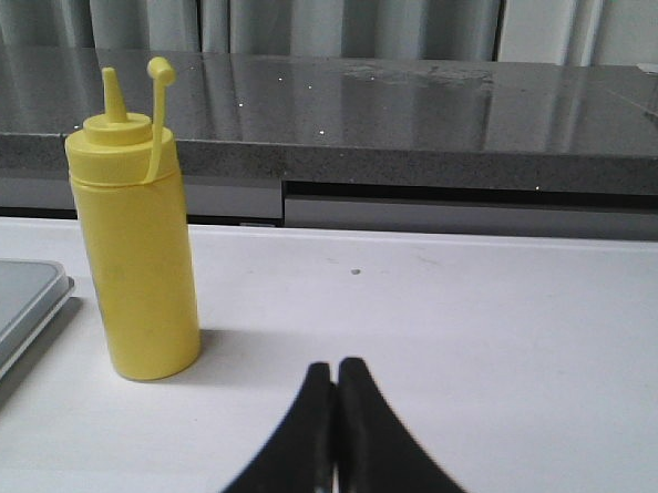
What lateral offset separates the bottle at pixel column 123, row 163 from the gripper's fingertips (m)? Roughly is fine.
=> 0.12 m left
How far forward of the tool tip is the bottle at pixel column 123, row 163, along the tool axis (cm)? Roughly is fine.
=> 20 cm
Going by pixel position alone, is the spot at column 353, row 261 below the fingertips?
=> no
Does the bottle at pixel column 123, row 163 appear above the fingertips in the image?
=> yes
